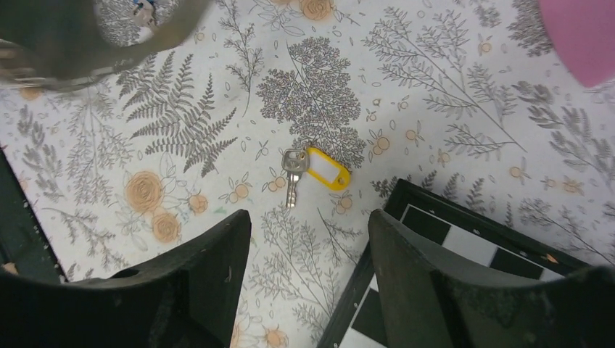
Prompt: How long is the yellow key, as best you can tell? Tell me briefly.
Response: Maybe 4.1 cm.

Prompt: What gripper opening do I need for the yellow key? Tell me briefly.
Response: I'd estimate 2.2 cm.

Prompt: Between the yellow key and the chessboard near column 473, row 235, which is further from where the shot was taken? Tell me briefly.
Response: That's the yellow key.

